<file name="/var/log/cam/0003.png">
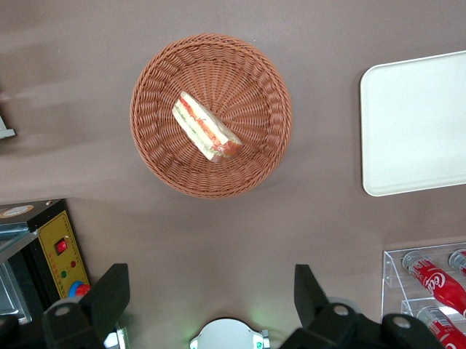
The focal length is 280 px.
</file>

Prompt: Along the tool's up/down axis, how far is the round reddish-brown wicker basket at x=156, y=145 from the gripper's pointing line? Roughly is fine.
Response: up 5 centimeters

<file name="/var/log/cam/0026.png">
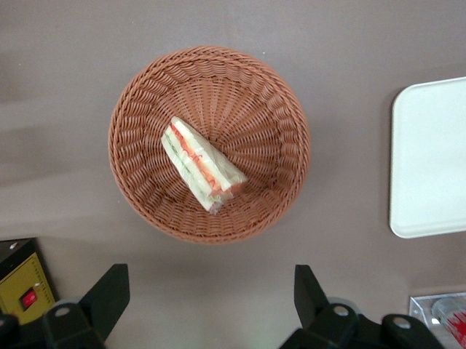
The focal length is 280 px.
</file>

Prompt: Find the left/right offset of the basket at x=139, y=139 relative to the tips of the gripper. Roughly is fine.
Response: left 14 centimeters

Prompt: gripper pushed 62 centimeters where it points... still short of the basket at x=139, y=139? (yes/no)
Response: no

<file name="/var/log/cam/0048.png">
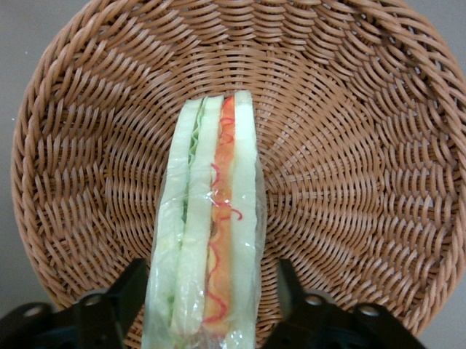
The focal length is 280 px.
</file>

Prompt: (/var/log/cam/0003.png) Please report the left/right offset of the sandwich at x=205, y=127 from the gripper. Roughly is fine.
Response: left 3 centimeters

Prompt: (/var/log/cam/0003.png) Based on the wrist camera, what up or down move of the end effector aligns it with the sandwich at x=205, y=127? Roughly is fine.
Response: up 8 centimeters

